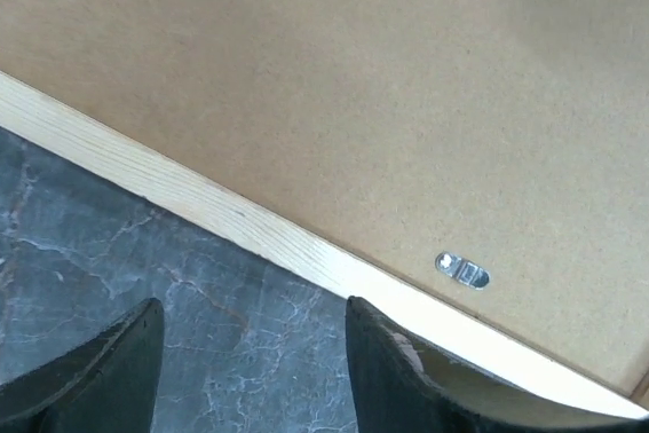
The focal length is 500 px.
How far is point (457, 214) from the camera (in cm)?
18.3
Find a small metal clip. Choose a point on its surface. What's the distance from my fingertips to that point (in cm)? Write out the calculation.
Where the fingertips would meet: at (251, 308), depth ≈ 14.9 cm
Small metal clip: at (454, 265), depth ≈ 18.8 cm
Forward = object depth − fingertip depth = 18.8 − 14.9 = 3.9 cm
Right of the fingertips ≈ 7.7 cm
Down from the fingertips ≈ -1.2 cm
Straight-line distance = √(forward² + right² + down²) = √(3.9² + 7.7² + (-1.2)²) = 8.7 cm
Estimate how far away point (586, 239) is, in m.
0.192
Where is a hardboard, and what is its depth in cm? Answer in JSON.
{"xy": [474, 113], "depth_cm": 17.6}
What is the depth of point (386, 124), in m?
0.173
